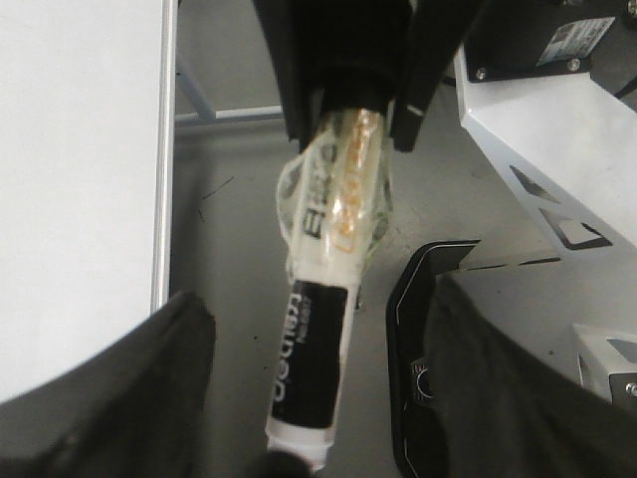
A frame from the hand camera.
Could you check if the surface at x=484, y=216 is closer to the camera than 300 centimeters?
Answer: yes
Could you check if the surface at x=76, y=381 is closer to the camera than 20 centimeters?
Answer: yes
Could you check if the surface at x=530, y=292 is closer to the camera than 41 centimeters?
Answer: no
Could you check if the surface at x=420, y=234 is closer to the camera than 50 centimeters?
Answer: no
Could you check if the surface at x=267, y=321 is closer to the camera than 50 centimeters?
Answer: no
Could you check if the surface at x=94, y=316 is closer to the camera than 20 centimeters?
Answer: no
